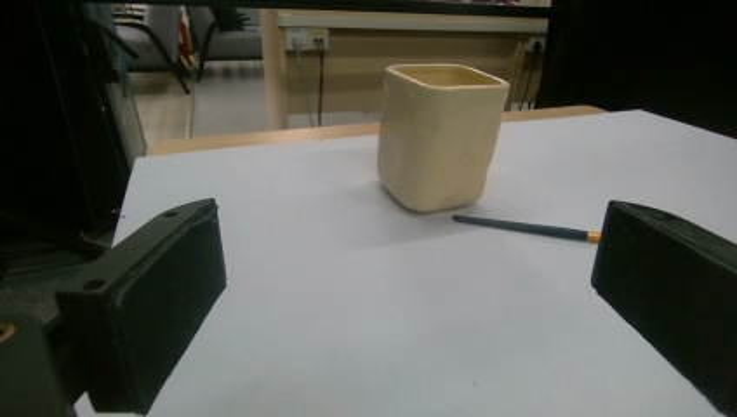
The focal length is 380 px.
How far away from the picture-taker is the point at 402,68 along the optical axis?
0.331 m

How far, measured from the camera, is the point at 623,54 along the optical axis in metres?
1.211

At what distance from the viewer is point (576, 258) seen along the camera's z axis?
29.3 cm

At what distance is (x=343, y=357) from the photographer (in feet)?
0.674

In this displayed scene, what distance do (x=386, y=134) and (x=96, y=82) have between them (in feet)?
4.243

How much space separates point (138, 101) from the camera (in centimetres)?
288.2

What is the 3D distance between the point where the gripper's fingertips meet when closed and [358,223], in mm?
205

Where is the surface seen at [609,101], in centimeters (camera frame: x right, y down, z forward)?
(82.2, -36.6, 127.9)

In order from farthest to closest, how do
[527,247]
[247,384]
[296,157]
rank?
[296,157]
[527,247]
[247,384]

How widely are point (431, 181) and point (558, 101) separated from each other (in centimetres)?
150.2

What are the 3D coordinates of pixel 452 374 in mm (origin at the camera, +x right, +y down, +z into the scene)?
(45, 88, 200)

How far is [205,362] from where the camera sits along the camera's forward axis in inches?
7.81

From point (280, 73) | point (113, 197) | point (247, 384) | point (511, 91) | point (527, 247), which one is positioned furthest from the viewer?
point (511, 91)

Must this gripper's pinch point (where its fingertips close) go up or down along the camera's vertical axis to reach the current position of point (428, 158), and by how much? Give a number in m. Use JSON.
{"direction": "up", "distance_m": 0.041}

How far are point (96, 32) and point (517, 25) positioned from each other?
167.0cm

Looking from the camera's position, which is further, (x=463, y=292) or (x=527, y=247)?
(x=527, y=247)

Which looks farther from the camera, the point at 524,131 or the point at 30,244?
the point at 30,244

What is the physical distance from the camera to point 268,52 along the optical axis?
184.7 cm

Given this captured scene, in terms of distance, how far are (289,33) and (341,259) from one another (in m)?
1.479

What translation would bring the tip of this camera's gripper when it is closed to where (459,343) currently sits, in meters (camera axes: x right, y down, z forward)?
(0.043, 0.076, 0.105)

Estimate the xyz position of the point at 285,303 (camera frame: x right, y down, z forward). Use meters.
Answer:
(-0.052, 0.059, 0.236)

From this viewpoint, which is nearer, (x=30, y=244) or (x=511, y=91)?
(x=30, y=244)

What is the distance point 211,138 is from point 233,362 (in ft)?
1.326

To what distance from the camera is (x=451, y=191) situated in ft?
1.055

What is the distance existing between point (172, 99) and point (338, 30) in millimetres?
1994

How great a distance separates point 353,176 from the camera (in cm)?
39.0

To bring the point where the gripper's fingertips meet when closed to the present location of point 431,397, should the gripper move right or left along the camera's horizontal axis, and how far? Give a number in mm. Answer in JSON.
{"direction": "right", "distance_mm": 22}
